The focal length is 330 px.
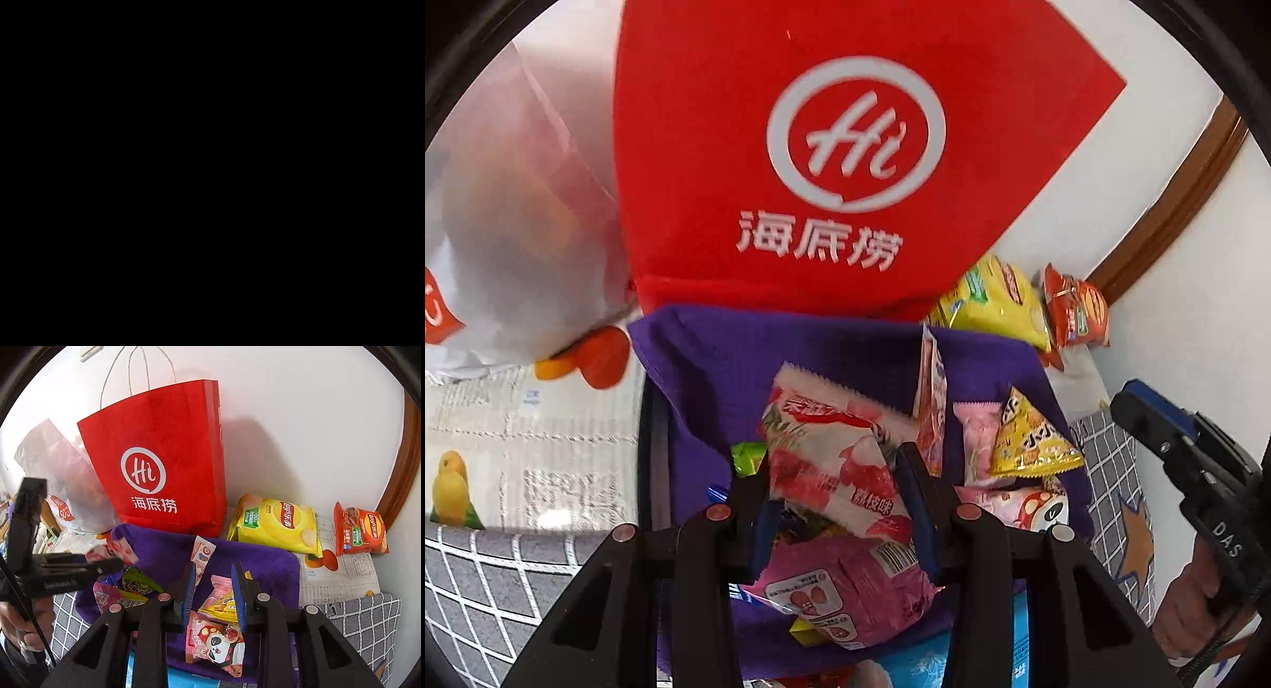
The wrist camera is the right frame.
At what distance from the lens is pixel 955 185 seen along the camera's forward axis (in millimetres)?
150

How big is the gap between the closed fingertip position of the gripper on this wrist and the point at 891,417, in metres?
0.026

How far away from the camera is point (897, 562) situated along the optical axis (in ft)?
0.410

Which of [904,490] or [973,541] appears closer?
[973,541]

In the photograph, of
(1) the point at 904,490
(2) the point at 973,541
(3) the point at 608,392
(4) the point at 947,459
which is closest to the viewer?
(2) the point at 973,541

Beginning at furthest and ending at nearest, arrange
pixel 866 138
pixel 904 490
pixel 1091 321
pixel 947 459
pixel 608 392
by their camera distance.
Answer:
pixel 1091 321
pixel 947 459
pixel 608 392
pixel 866 138
pixel 904 490

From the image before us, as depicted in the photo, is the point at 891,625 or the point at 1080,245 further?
the point at 1080,245

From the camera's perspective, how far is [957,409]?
243 mm

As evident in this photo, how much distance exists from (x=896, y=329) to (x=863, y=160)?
12.9 cm

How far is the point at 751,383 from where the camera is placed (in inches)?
8.25

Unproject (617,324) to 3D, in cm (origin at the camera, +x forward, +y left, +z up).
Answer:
(20.1, 16.9, 3.3)

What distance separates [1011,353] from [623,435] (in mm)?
329

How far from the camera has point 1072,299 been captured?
38.3 cm

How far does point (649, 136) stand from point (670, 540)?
15.2cm

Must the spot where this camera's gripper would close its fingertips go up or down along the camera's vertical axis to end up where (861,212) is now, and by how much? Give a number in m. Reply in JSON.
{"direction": "up", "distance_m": 0.119}

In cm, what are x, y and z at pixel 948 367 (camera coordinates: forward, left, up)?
(26.6, -9.0, 0.0)

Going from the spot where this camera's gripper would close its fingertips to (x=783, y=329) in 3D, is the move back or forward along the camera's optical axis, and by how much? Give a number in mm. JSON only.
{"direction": "forward", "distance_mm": 78}

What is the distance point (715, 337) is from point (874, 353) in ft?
0.378

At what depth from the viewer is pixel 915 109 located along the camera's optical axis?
0.358 feet

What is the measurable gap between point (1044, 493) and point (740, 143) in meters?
0.269

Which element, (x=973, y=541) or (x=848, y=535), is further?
(x=848, y=535)

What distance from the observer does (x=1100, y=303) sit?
41.9 cm

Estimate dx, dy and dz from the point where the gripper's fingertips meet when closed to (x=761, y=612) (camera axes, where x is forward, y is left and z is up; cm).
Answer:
(0.8, 4.4, -10.0)

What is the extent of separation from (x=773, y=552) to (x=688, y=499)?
0.068 metres

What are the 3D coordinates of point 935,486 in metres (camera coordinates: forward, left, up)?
(0.090, -0.028, -0.036)

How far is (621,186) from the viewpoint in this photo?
111 millimetres

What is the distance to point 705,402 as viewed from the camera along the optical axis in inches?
7.41
